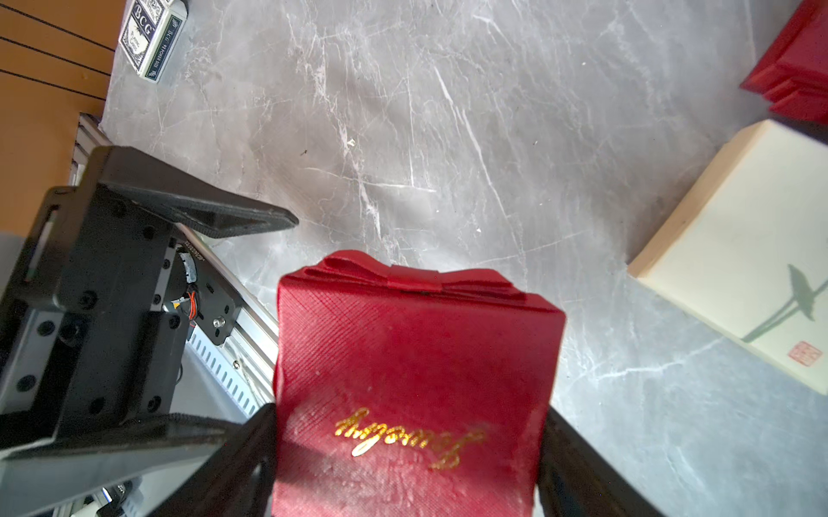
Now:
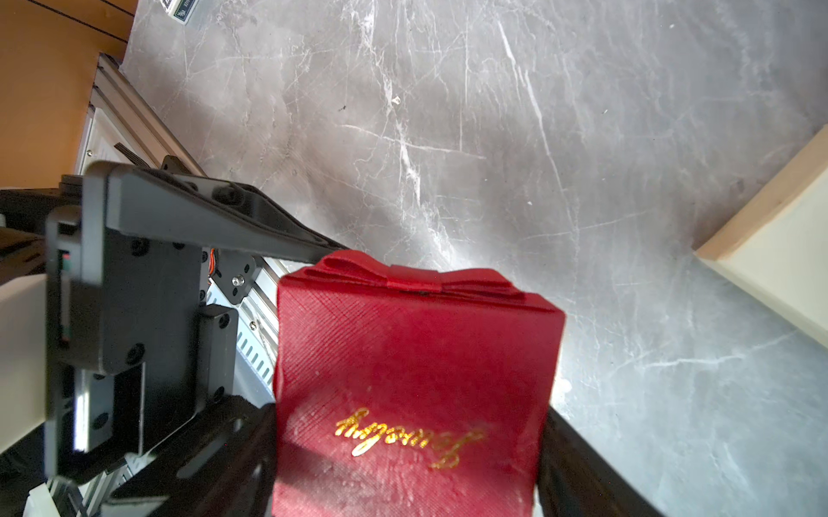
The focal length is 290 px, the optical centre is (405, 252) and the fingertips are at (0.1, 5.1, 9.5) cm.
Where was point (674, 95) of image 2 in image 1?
[593, 125]
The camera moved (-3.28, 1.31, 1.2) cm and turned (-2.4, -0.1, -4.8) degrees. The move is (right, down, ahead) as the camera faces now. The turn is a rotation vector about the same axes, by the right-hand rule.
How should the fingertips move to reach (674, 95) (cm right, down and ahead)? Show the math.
Match in image 1: (593, 125)
Lens distortion: small
Corrected for the turn = (593, 125) rotated by (2.4, 0.1, 4.8) degrees = (608, 127)
Parallax in x = 608 - 674 = -66 px
Pixels from centre = 608 - 405 = 203 px
Depth = (focal length × move right - pixels from centre × move ahead) / parallax = (290 × (-3.28) - 203 × 1.2) / (-66) = (-951.2 - 243.6) / (-66) = -1194.8 / (-66) = 18.1 cm
Right of the camera ≈ 16.9 cm
Down from the camera ≈ -9.1 cm
From the fingertips = (right, down, depth) - fingertips = (16.9, -9.1, 18.1) - (0.1, 5.1, 9.5) = (16.8, -14.2, 8.6) cm
Between the fingers? no
